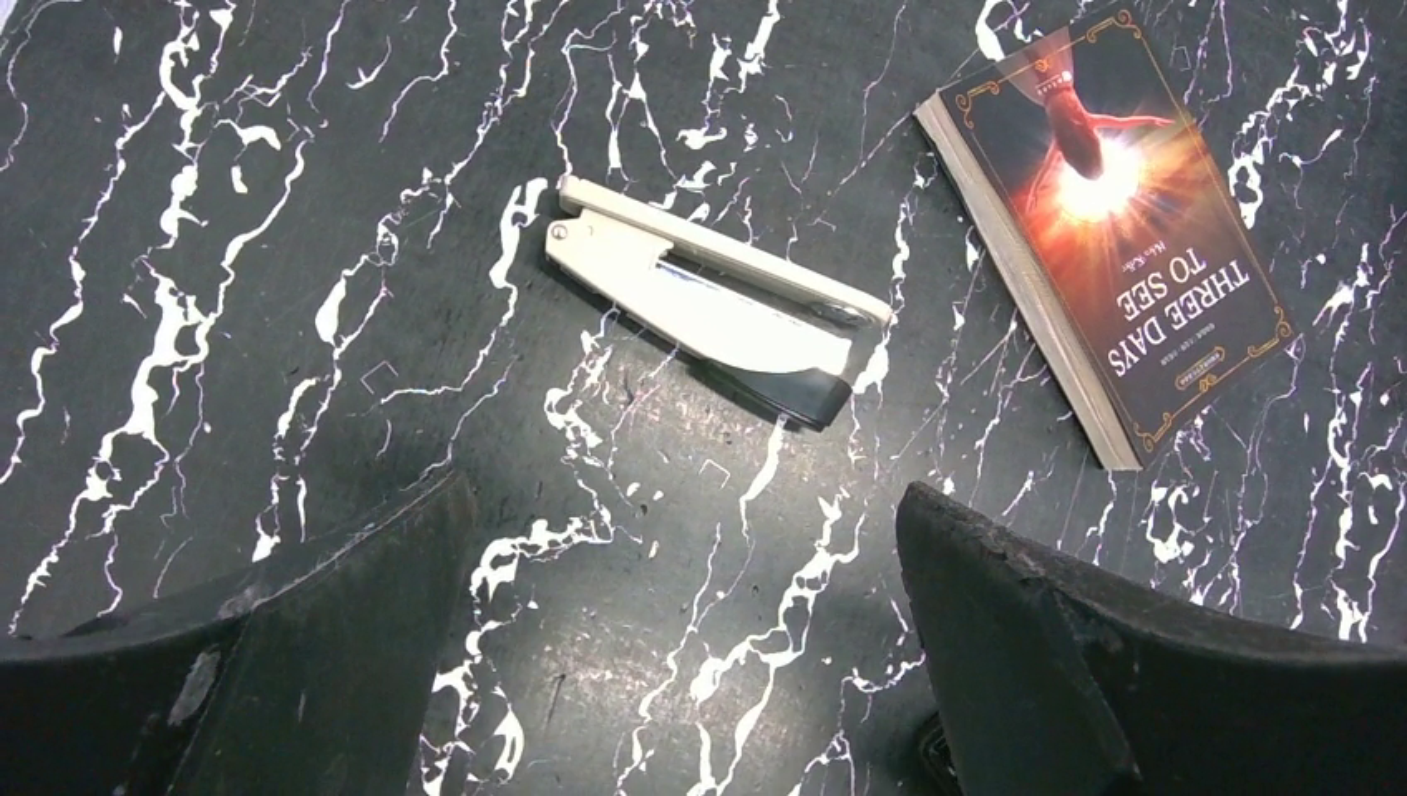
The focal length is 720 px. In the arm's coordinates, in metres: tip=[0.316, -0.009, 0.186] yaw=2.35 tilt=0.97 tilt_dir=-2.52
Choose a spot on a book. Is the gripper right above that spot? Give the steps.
Book: pixel (1062, 131)
Where the gripper would land: (597, 471)
Offset right in the picture ~ 0.229 m
Offset up in the picture ~ 0.171 m
Picture right, in the arm's axes = (cos(yaw), sin(yaw)) = (cos(2.35), sin(2.35)) = (-0.703, 0.711)
Picture up, in the arm's axes = (-sin(yaw), cos(yaw)) = (-0.711, -0.703)
Move = offset right * picture right + offset up * picture up = 0.229 * (-0.703, 0.711) + 0.171 * (-0.711, -0.703) = (-0.283, 0.043) m
Target = tip + move = (0.316, -0.009) + (-0.283, 0.043) = (0.033, 0.034) m
Distance to move = sqrt((-0.283)**2 + 0.043**2) = 0.286 m
Lined up (within 0.02 m)? 0.286 >= 0.02, so no
